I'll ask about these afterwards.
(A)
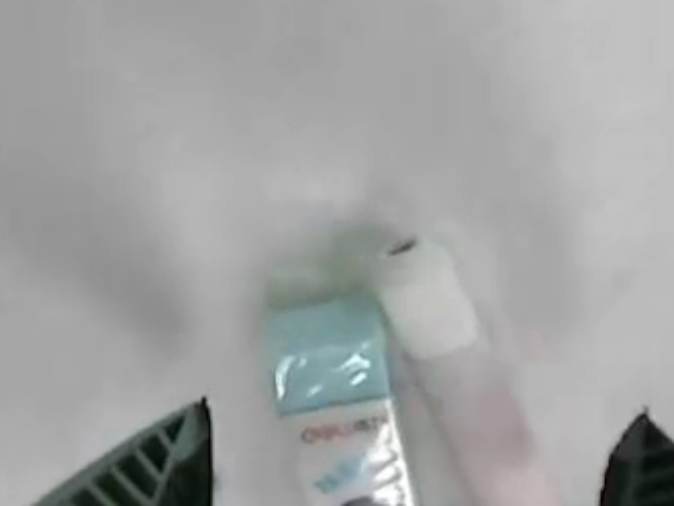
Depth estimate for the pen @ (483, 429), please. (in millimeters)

167 mm

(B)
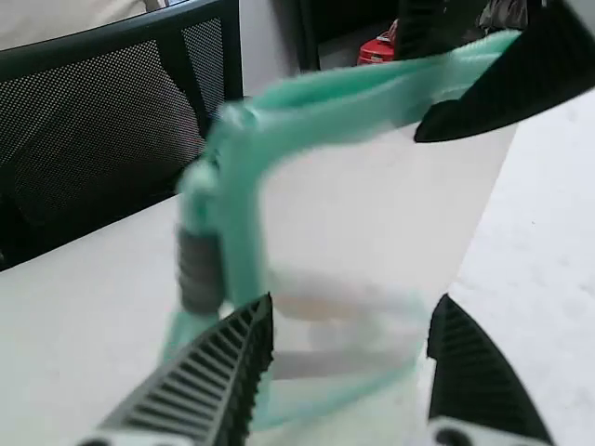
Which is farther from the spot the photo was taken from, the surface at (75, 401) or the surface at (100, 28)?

the surface at (100, 28)

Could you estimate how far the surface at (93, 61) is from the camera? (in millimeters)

514 mm

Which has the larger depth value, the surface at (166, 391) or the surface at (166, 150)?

the surface at (166, 150)

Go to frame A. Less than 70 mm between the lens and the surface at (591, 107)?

nope

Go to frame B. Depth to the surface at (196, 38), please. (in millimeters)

587 mm

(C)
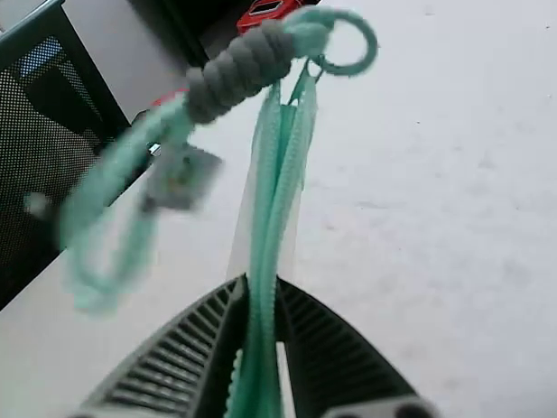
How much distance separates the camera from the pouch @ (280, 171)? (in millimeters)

129 mm

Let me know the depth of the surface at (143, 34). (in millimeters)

2216 mm

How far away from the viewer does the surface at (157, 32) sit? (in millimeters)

2258 mm

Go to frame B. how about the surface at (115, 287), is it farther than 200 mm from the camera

yep

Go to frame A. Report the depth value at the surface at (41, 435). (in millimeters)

164 mm

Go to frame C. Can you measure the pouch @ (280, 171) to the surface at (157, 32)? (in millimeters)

2430 mm

